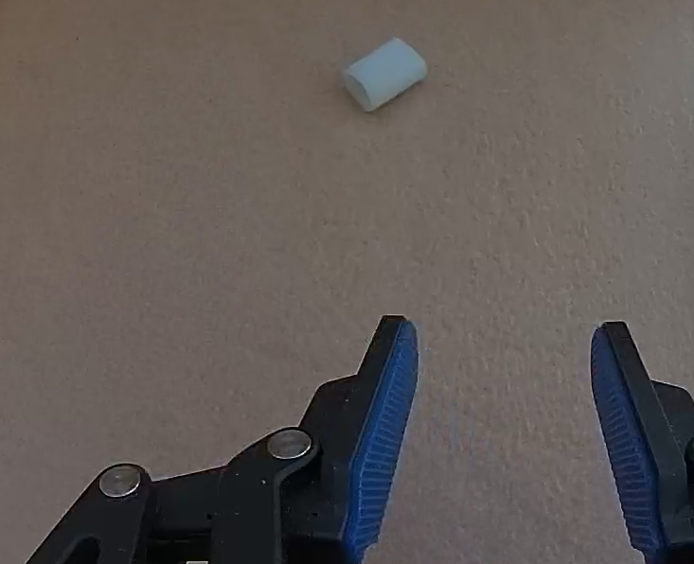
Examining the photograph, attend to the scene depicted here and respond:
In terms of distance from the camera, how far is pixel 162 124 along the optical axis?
21.9cm

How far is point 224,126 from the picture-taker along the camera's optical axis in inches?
8.59

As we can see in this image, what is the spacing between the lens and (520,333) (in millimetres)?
189

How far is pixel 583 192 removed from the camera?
20.6 centimetres

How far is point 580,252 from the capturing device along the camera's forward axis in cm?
19.8

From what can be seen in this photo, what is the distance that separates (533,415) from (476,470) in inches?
1.03

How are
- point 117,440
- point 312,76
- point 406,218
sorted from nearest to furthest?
point 117,440 → point 406,218 → point 312,76

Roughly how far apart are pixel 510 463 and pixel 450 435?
0.069ft

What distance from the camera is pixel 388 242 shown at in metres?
0.201

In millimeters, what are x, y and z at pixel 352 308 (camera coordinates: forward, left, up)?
(193, -2, -9)

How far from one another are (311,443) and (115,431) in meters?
0.122

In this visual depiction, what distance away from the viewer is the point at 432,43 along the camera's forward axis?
0.762 feet

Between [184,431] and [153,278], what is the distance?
0.172ft

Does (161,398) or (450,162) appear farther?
(450,162)

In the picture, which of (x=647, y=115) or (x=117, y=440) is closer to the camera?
(x=117, y=440)

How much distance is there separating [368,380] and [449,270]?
0.103 m

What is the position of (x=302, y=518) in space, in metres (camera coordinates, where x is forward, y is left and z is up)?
(0.075, 0.008, -0.032)

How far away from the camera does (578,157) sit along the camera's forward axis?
0.212 meters

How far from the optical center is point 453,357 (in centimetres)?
18.7

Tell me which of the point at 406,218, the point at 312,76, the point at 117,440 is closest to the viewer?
the point at 117,440

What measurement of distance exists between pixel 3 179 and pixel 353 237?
0.150m

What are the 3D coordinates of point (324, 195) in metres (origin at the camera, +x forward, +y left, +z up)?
(0.208, 0.008, 0.030)

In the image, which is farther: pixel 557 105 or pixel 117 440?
pixel 557 105
